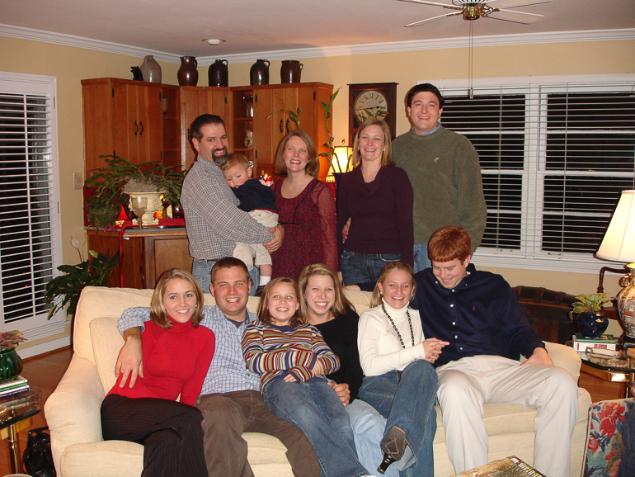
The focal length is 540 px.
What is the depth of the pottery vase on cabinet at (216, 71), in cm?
590.6
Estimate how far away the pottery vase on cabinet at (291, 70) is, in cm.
557.4
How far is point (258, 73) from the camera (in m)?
5.719
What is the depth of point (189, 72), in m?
5.848
